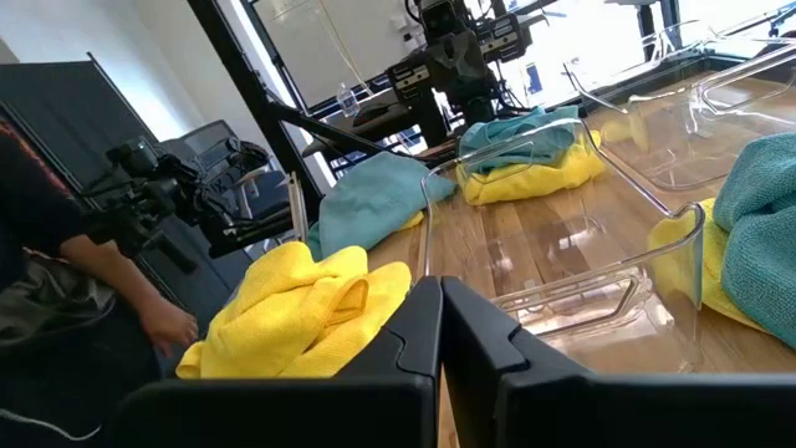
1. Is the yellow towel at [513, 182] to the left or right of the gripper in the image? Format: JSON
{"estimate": "right"}
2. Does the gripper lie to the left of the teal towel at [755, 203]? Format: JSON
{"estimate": true}
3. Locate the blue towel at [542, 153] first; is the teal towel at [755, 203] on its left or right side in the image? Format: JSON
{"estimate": "right"}
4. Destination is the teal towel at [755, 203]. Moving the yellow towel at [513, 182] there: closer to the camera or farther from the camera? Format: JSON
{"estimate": "closer"}
